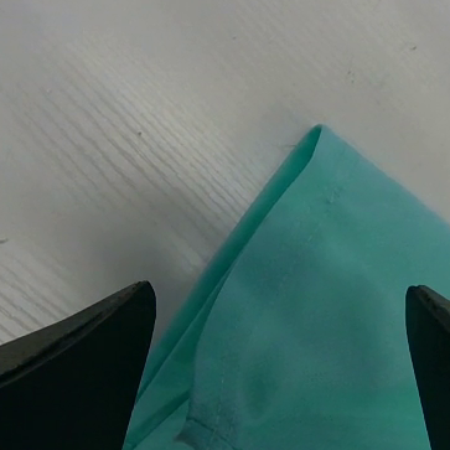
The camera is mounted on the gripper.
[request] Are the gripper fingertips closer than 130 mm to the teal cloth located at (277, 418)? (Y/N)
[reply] Y
